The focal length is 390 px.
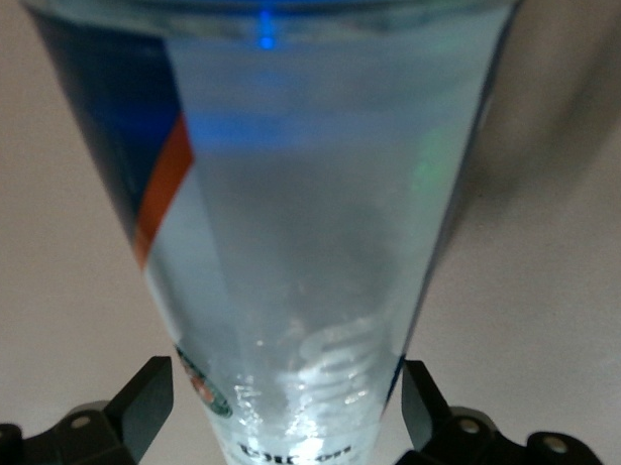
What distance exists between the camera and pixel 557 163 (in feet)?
0.400

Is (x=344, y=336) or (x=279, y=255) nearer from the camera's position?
(x=279, y=255)

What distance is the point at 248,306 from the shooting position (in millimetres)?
113

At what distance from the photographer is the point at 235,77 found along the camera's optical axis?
3.52 inches

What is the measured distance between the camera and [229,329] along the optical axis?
0.118m

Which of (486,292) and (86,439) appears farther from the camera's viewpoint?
(486,292)

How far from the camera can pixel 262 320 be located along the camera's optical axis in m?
0.116

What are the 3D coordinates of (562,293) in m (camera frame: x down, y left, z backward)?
(0.026, -0.107, -0.164)

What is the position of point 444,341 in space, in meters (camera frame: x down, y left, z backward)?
(0.055, -0.068, -0.197)

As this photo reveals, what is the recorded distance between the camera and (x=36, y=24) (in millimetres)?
104

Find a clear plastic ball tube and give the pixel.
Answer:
(309, 190)

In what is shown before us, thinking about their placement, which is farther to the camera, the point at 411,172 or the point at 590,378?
the point at 590,378

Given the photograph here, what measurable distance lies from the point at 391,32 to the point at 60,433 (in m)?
0.129

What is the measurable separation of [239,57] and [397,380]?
194 mm

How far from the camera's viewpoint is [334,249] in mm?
115

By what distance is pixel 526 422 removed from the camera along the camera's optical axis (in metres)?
0.257

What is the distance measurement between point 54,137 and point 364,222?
0.106 metres

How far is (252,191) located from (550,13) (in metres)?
0.084
